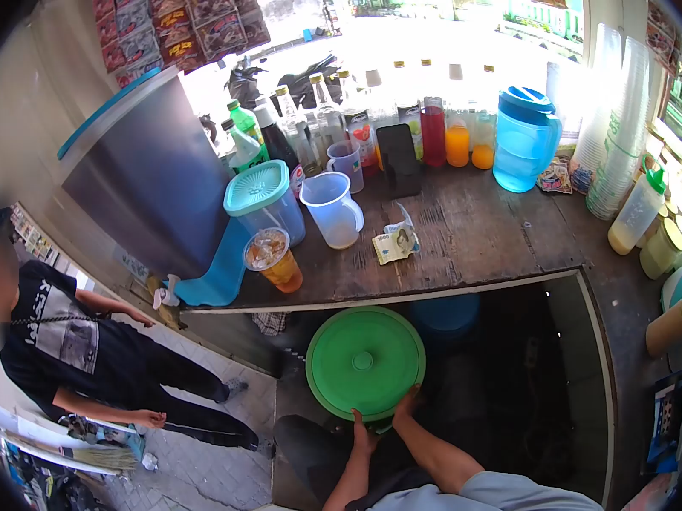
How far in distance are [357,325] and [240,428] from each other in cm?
85.4

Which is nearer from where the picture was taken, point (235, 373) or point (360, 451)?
point (360, 451)

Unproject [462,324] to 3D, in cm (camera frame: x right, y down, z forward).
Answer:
(39.8, 22.6, 78.0)

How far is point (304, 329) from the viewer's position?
101.0 centimetres

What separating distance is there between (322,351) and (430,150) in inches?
24.66

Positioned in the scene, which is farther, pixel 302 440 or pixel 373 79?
pixel 302 440

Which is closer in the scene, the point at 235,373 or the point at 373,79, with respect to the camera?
the point at 373,79

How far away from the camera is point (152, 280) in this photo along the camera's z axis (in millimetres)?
539

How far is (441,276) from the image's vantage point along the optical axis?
44.6cm

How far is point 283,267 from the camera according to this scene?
0.451 m

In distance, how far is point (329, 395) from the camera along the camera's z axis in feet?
2.133

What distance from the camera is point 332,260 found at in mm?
528

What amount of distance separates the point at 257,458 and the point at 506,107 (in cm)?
173.5

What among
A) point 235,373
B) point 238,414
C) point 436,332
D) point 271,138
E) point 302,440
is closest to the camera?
point 271,138

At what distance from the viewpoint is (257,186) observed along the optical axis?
49.0 centimetres

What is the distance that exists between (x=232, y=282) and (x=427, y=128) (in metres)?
0.567

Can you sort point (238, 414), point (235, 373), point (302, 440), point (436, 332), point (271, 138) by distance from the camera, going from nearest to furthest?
point (271, 138) → point (302, 440) → point (436, 332) → point (238, 414) → point (235, 373)

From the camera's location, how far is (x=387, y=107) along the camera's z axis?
52.4 cm

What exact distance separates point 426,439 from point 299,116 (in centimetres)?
75.1

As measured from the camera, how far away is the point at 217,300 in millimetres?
521

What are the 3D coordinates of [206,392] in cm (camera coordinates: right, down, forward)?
(-73.2, 73.8, 115.0)

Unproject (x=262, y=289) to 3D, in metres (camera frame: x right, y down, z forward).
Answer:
(-0.162, 0.071, 0.527)

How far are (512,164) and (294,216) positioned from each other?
0.493 meters
